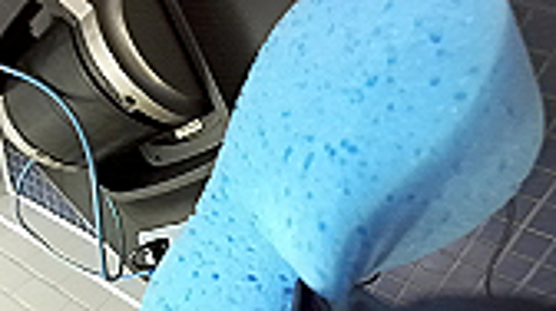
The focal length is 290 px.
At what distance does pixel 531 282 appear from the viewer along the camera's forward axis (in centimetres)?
50.7

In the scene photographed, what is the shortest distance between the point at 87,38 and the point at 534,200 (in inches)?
24.59

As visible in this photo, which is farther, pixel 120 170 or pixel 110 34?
pixel 120 170

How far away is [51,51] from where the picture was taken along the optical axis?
0.203 m

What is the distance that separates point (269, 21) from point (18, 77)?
202mm

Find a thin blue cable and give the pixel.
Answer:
(51, 90)

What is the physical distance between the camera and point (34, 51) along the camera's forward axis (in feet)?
0.702

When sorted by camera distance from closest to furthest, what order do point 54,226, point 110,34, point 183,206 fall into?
point 110,34, point 183,206, point 54,226

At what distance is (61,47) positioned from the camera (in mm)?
196

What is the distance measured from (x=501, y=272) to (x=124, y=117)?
25.87 inches

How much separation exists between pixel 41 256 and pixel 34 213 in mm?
188

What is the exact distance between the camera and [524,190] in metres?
0.462

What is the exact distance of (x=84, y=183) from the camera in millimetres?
376

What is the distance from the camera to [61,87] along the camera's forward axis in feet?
0.684

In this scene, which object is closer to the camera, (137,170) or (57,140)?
(57,140)

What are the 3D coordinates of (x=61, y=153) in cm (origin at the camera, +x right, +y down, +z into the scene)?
(-18.9, -0.4, 26.0)

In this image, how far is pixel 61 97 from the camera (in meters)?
0.209

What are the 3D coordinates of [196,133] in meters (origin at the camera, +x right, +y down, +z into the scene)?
(-0.085, -0.028, 0.335)
